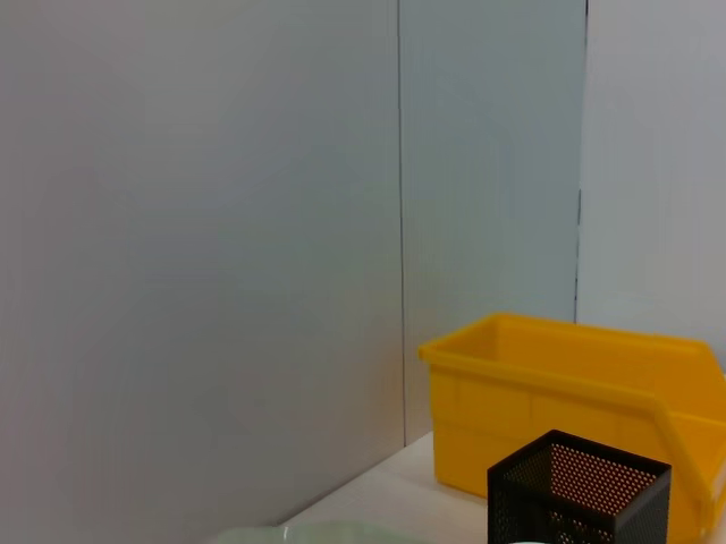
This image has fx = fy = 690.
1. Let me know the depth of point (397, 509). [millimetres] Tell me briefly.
550 mm, roughly.
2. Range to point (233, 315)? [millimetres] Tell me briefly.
Somewhere near 477 mm.
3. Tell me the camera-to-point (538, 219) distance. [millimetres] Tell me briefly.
About 833 mm from the camera.
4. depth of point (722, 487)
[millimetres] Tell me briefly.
Roughly 493 mm.
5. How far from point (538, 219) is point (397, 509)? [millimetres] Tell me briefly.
Straight line: 423 mm.
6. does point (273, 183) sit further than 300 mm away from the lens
Yes.
